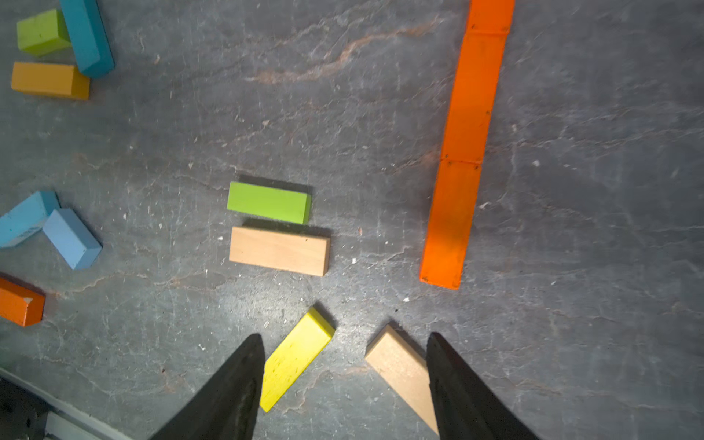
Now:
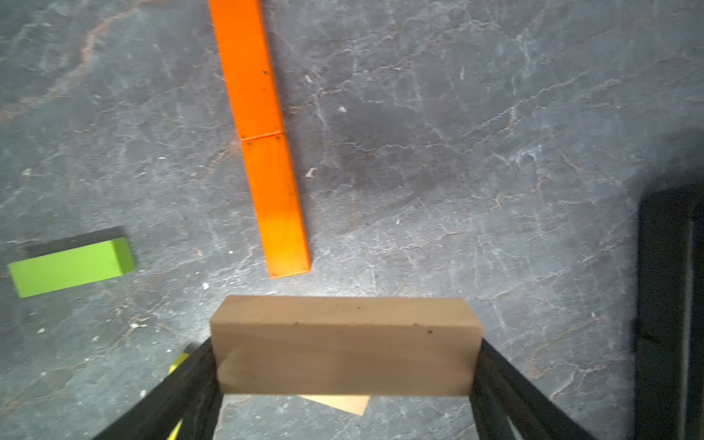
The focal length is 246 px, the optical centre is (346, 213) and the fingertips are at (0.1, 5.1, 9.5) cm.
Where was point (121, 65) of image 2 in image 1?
[365, 71]
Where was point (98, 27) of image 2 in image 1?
[361, 40]
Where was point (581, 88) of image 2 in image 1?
out of view
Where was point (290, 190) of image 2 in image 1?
[469, 214]
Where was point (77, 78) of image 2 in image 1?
[330, 70]
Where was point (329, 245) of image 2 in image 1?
[476, 274]
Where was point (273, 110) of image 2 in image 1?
[481, 144]
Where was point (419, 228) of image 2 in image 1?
[573, 298]
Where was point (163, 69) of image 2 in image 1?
[395, 83]
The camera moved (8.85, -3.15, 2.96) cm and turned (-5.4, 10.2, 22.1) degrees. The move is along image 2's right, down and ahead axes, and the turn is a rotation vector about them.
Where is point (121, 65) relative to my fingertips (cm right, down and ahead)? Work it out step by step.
Same point in image 1: (365, 71)
Lens distortion: small
Corrected for the turn = (365, 71) rotated by (5.4, -10.2, -22.1) degrees = (257, 47)
Disparity in x = 257 - 121 = 136 px
Pixels from centre = 257 - 346 = -89 px
Depth = (focal length * move right - pixels from centre * move ahead) / disparity = (246 * 8.85 - (-89) * 2.96) / 136 = (2177.1 - (-263.44)) / 136 = 2440.54 / 136 = 17.9 cm
Right of the camera: about -16.3 cm
Down from the camera: about -10.0 cm
Offset = (right, down, depth) - fingertips = (-16.3, -10.0, 17.9) - (0.1, 5.1, 9.5) = (-16.4, -15.1, 8.4) cm
Between the fingers? no
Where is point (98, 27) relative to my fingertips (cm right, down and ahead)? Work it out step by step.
Same point in image 1: (361, 40)
Lens distortion: small
Corrected for the turn = (361, 40) rotated by (5.4, -10.2, -22.1) degrees = (239, 14)
Disparity in x = 239 - 98 = 141 px
Pixels from centre = 239 - 346 = -107 px
Depth = (focal length * move right - pixels from centre * move ahead) / disparity = (246 * 8.85 - (-107) * 2.96) / 141 = (2177.1 - (-316.72)) / 141 = 2493.82 / 141 = 17.7 cm
Right of the camera: about -17.9 cm
Down from the camera: about -12.5 cm
Offset = (right, down, depth) - fingertips = (-17.9, -12.5, 17.7) - (0.1, 5.1, 9.5) = (-18.0, -17.6, 8.2) cm
Between the fingers? no
